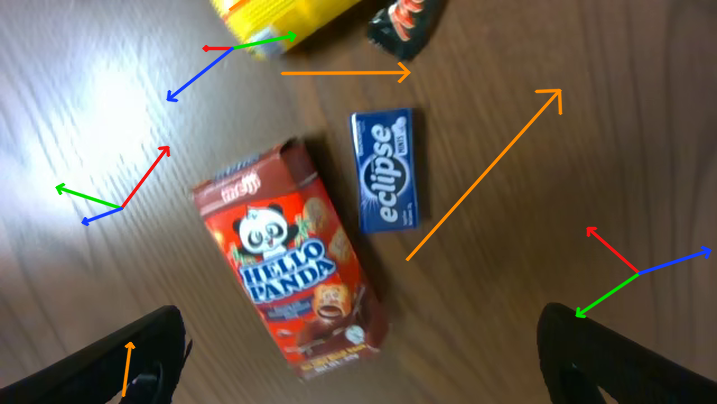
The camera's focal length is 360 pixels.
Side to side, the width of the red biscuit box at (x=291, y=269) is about 7 cm.
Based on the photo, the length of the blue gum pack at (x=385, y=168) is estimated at 8 cm.
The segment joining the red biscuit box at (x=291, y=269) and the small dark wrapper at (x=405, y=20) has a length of 16 cm.
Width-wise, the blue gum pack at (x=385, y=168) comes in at 4 cm.
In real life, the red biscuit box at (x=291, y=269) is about 14 cm long.
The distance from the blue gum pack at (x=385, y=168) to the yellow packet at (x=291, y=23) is 10 cm.
